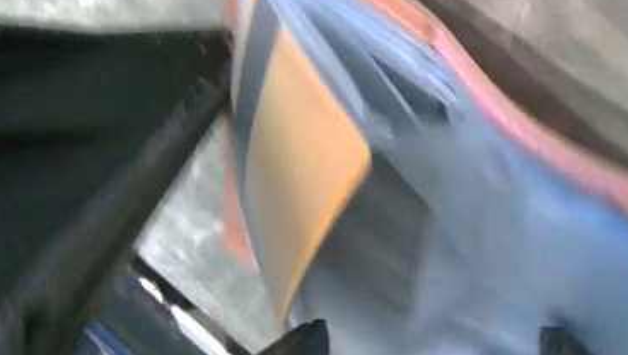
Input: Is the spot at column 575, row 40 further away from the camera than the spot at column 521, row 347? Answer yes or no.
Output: no
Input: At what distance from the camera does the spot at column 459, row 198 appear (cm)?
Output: 14.4
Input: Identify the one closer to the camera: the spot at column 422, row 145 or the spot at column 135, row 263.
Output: spot at column 422, row 145
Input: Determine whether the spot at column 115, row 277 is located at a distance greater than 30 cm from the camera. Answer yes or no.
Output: no
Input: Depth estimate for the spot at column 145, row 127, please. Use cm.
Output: 15.7
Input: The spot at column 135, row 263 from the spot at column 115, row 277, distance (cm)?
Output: 12.9
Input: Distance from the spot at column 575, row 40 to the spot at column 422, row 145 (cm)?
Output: 3.8
